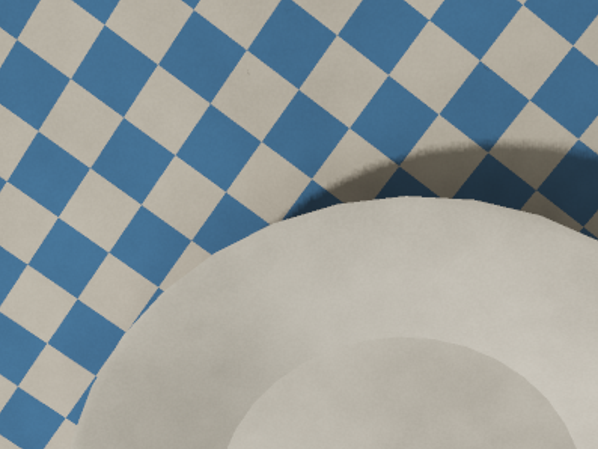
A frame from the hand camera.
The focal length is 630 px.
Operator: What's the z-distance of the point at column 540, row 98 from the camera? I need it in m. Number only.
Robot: 0.191
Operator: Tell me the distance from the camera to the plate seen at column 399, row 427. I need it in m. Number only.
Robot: 0.205
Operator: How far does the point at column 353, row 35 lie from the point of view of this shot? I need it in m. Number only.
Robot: 0.190
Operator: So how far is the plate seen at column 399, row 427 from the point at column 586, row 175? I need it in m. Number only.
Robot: 0.099
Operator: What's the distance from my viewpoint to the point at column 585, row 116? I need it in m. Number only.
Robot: 0.192
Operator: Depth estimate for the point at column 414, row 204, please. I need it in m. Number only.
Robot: 0.178
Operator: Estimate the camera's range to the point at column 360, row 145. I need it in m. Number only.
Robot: 0.195
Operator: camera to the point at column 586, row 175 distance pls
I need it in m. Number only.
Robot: 0.195
